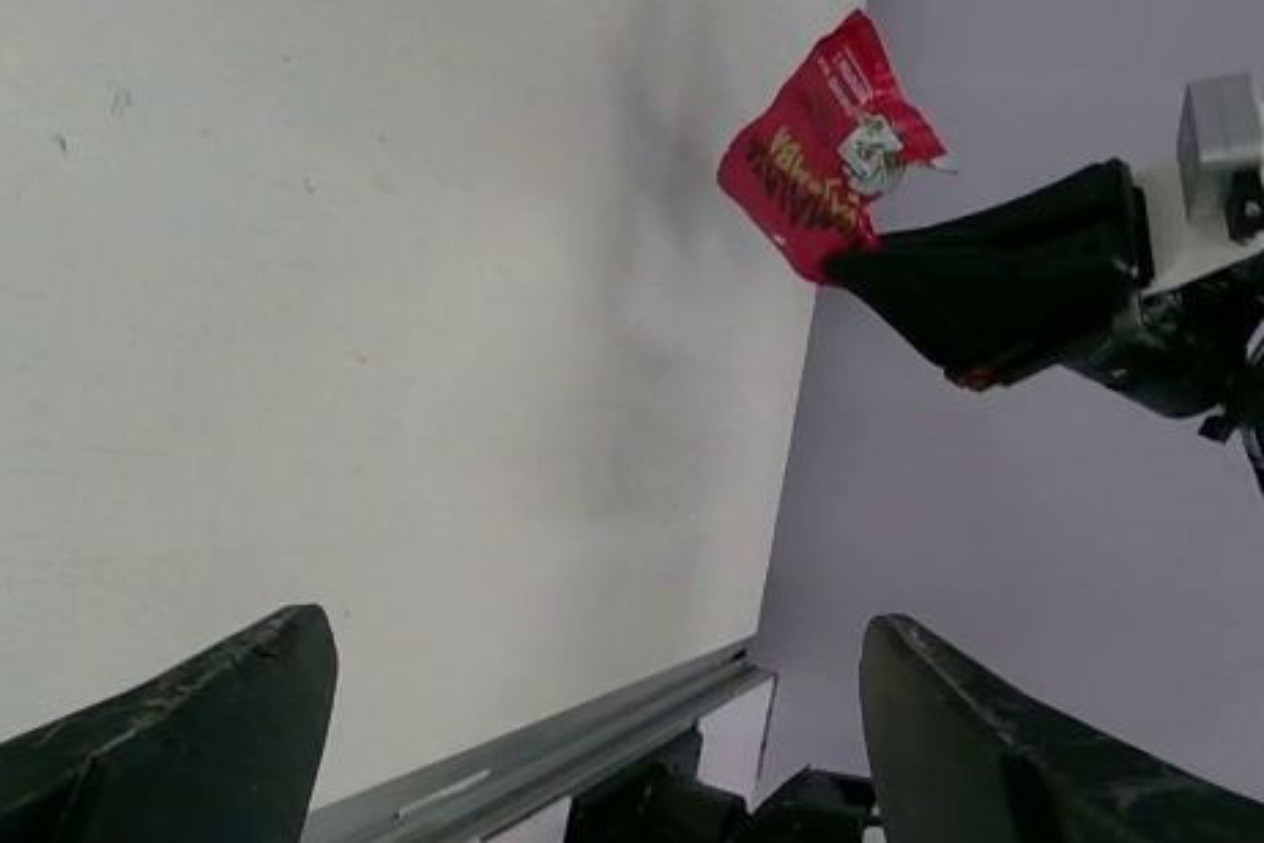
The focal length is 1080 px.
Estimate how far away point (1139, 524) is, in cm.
80.3
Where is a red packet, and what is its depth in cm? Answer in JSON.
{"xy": [835, 138], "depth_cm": 44.8}
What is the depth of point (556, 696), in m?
0.533
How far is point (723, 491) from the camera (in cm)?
71.2
